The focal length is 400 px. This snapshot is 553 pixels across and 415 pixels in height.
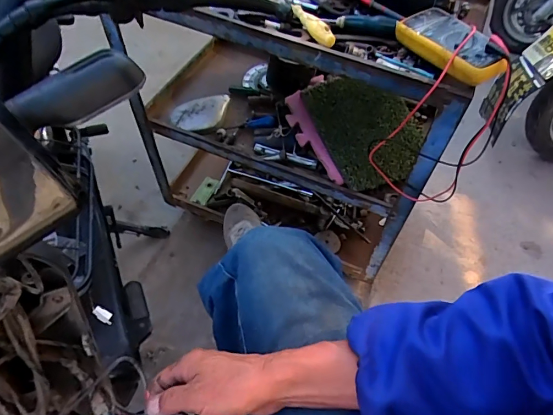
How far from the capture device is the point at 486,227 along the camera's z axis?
3.977 ft

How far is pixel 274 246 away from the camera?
0.480 m

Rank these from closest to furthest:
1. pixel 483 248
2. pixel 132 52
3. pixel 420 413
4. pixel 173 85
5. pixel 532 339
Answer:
pixel 532 339, pixel 420 413, pixel 173 85, pixel 483 248, pixel 132 52

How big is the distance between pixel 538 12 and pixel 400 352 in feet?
6.285

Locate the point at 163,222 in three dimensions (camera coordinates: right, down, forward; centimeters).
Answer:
(-32.9, 4.5, 120.2)

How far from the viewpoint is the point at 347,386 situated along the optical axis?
355 mm

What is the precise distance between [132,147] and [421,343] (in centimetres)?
115.9

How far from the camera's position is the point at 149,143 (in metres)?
0.969

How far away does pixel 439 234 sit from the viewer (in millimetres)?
1208

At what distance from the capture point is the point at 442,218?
1.232 metres

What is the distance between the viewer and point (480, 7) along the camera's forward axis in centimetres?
77.5

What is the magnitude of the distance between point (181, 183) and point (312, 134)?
0.468 meters

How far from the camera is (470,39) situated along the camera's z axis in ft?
1.809

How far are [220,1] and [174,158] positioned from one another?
1.072 m

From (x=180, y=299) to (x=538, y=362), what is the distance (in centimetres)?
92.5

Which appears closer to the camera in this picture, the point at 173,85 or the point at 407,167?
the point at 407,167

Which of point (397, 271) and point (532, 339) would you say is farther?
point (397, 271)

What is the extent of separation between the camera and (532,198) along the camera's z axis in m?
1.284

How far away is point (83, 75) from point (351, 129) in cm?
68.7

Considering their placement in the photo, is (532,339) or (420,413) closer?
(532,339)

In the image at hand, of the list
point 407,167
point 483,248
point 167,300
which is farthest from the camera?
point 483,248

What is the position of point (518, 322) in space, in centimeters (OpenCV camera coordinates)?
(19.8, 9.4, 30.9)

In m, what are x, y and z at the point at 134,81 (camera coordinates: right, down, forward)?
(-0.087, -0.078, 0.254)
